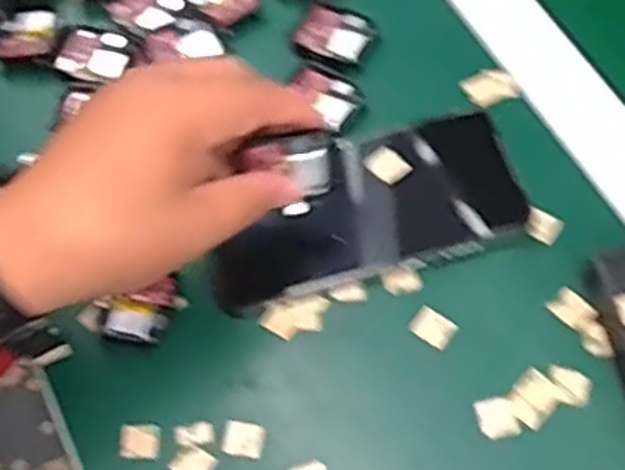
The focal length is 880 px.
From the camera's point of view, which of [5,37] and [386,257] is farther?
[5,37]

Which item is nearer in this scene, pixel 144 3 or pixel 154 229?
pixel 154 229

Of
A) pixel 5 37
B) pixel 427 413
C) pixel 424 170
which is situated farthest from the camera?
pixel 5 37

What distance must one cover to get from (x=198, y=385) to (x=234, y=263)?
0.208ft

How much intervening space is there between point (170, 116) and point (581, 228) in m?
0.231

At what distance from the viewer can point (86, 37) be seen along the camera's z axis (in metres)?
0.513

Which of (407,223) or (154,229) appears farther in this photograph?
(407,223)

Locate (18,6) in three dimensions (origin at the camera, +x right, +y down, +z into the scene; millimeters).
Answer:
(-177, -137, 534)

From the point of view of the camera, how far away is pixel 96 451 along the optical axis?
41.7 centimetres

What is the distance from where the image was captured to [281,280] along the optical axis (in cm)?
44.8

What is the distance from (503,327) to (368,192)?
0.316ft

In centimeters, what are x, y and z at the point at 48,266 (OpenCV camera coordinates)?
(-10.1, 1.2, 33.5)

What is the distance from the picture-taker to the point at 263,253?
0.449m

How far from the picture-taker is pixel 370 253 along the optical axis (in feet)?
1.488

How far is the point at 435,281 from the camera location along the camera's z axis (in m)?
0.447

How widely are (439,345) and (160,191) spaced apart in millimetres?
166

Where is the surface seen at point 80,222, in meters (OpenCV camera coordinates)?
(-0.088, -0.005, 0.335)

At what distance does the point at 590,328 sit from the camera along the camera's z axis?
1.412 feet

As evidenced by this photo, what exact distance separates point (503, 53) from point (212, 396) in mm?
255

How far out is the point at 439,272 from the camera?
44.8 cm

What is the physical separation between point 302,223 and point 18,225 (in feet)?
0.511

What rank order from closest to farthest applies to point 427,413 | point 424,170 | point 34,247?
point 34,247 → point 427,413 → point 424,170

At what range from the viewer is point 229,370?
0.435 meters
